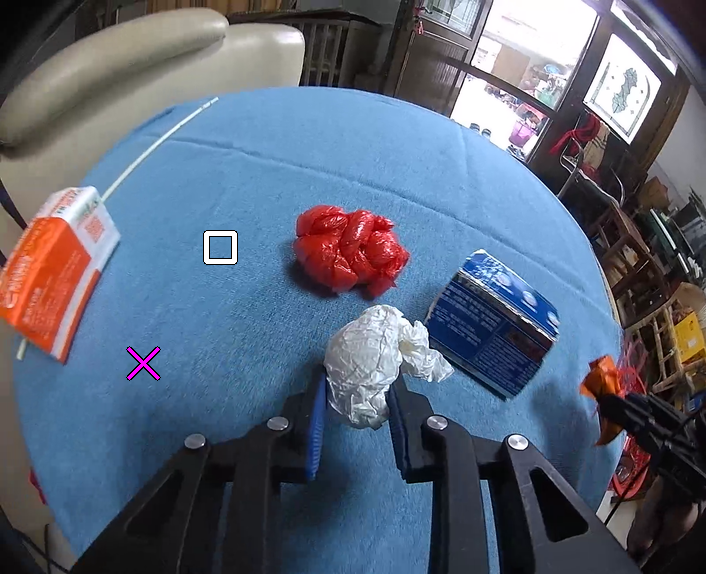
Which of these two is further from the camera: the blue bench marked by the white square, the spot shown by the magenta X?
The blue bench marked by the white square.
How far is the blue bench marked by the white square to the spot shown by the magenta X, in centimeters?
10.9 cm.
